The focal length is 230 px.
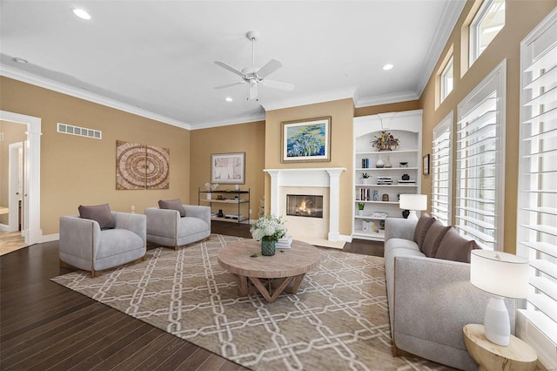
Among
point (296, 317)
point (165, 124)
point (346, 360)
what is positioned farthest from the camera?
point (165, 124)

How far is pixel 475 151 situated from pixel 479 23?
1308mm

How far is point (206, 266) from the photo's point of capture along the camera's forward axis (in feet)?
10.7

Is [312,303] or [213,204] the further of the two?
[213,204]

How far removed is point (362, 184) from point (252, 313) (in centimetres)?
393

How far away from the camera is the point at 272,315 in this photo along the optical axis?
2.11 m

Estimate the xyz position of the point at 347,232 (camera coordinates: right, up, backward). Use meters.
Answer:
(1.45, -1.00, -4.82)

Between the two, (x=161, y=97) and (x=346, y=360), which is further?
(x=161, y=97)

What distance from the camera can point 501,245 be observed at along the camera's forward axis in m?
1.72

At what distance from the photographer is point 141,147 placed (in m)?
6.15

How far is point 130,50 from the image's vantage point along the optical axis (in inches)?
132

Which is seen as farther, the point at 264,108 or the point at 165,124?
the point at 165,124

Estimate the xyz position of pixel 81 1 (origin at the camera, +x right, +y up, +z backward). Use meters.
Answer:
(-2.11, 1.97, -2.46)

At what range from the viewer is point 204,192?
24.2ft

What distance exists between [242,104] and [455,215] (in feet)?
15.7

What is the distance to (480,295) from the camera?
144 cm

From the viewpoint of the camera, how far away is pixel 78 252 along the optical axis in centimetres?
294

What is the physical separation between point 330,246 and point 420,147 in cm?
268

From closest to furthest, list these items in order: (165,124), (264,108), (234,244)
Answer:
(234,244), (264,108), (165,124)

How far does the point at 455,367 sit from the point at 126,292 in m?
2.99

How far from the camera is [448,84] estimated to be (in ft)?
10.8

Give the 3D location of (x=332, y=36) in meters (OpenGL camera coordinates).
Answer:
(0.70, 1.96, -3.02)

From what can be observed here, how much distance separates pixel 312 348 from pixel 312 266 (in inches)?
29.1
